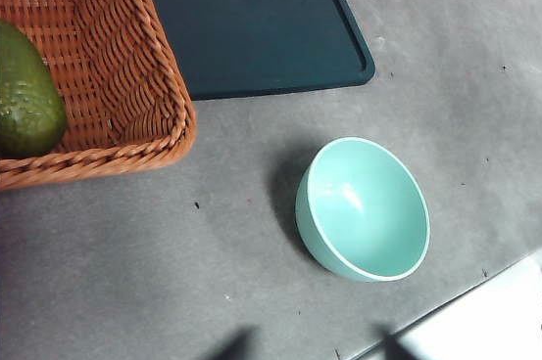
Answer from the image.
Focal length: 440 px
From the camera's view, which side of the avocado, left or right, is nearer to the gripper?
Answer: right
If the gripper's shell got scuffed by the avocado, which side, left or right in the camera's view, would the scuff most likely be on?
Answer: left
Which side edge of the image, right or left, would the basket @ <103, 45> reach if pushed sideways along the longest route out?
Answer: right
